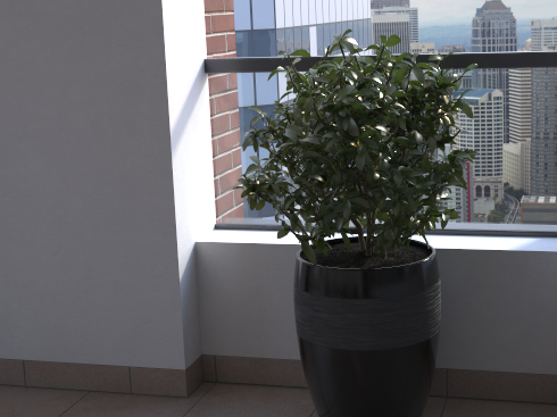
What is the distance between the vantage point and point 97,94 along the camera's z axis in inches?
128

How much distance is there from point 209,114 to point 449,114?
99cm

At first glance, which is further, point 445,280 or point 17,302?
point 17,302

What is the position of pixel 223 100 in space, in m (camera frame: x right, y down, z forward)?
(-0.19, -0.37, 3.50)

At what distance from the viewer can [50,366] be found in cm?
352

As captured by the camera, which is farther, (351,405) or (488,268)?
(488,268)

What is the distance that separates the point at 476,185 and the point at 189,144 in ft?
3.15

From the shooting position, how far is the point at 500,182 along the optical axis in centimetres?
327

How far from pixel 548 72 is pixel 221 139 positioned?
1139 mm

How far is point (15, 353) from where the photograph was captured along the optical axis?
3.55m

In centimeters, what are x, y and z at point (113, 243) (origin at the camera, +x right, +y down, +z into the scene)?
(-54, 12, 335)

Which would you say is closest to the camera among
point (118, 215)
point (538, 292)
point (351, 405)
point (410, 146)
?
point (410, 146)

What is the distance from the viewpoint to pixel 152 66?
3.18 meters

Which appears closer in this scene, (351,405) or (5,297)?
(351,405)

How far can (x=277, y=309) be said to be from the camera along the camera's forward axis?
133 inches

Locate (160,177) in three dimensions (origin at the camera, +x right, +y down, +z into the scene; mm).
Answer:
(-375, -99, 3252)

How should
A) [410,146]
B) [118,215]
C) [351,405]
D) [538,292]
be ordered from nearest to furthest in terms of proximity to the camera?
[410,146], [351,405], [538,292], [118,215]

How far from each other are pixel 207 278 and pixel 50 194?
1.94ft

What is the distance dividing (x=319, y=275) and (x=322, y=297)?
6cm

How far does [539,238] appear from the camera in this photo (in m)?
3.25

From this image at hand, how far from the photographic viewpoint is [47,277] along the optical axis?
3453mm

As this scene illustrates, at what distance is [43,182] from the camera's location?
3.38 m

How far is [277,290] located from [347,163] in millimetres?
692
